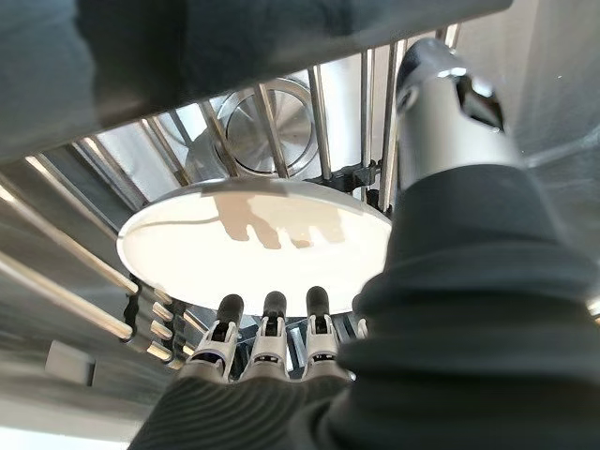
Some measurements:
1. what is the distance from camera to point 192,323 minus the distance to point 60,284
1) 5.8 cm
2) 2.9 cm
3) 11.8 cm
3) 11.8 cm
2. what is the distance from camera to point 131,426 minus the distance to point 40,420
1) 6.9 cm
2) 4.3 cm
1) 6.9 cm
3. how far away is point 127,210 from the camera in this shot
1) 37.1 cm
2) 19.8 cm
2) 19.8 cm
